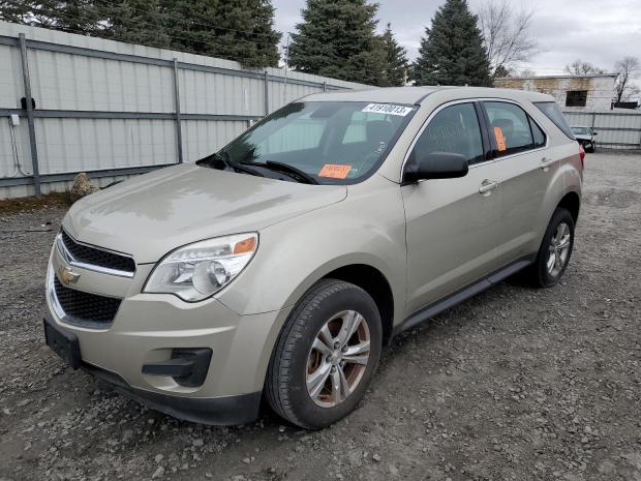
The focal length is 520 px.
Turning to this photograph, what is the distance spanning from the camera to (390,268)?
2799 millimetres

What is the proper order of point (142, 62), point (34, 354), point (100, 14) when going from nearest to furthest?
point (34, 354)
point (142, 62)
point (100, 14)

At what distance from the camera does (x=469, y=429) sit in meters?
2.68

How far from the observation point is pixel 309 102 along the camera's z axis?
3.84 meters

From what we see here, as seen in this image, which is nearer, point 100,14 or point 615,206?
point 615,206

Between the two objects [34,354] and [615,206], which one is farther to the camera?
[615,206]

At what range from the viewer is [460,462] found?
2.43 meters

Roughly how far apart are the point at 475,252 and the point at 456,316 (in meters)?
0.80

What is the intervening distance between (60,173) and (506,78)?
128 feet

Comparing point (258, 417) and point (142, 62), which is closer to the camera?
point (258, 417)

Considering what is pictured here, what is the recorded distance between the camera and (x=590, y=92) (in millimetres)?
37326

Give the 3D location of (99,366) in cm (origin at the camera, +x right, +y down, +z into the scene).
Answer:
(-98, 56, 229)

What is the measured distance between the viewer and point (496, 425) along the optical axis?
8.91 ft

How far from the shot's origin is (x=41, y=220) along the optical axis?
713cm

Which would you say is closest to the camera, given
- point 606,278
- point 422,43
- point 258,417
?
point 258,417

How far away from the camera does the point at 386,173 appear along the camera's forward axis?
2.90 meters

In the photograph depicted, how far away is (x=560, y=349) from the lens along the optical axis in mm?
3612

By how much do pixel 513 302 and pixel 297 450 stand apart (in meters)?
2.67

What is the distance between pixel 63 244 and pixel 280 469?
5.11 ft

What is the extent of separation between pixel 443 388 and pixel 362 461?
2.77ft

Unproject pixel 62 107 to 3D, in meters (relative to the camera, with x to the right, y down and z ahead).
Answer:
(-4.04, -2.09, 8.13)

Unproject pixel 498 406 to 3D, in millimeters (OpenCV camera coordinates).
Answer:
(1002, 929, 2900)

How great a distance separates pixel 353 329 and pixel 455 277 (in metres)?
1.05
